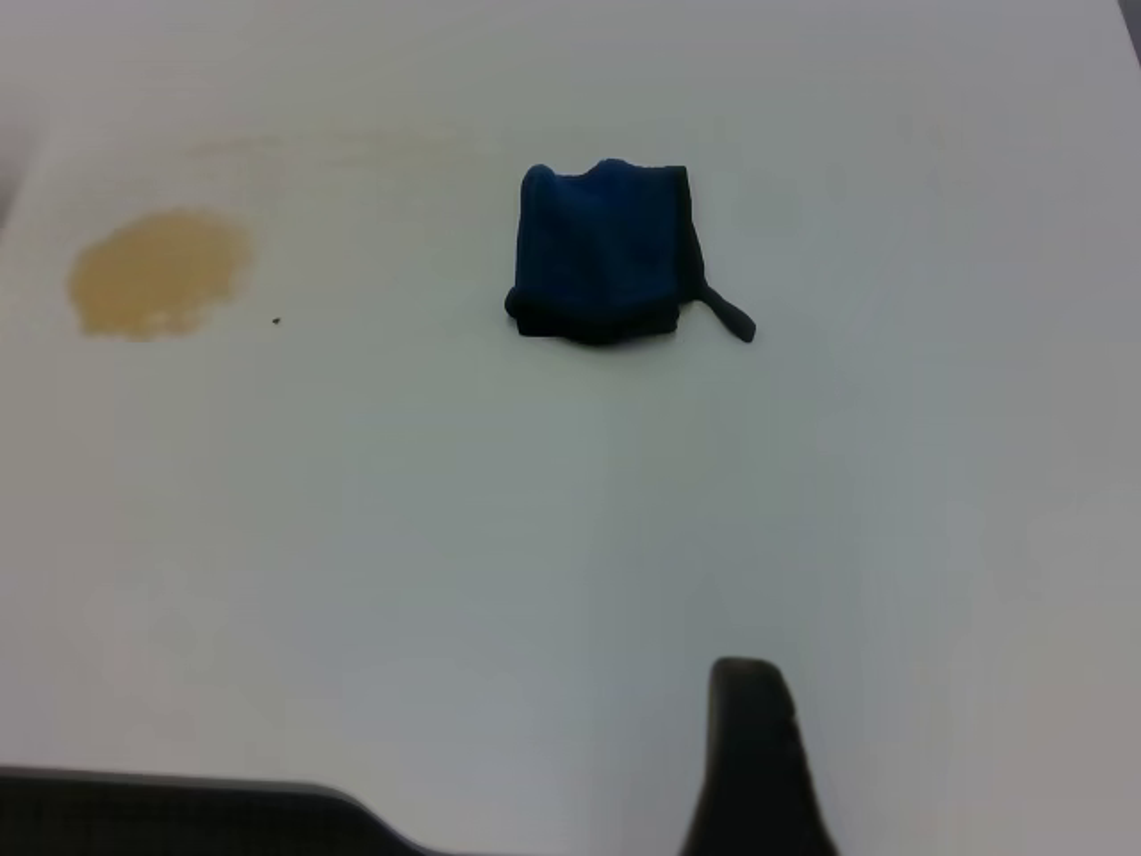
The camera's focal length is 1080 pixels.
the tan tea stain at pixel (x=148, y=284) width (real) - 98 mm.
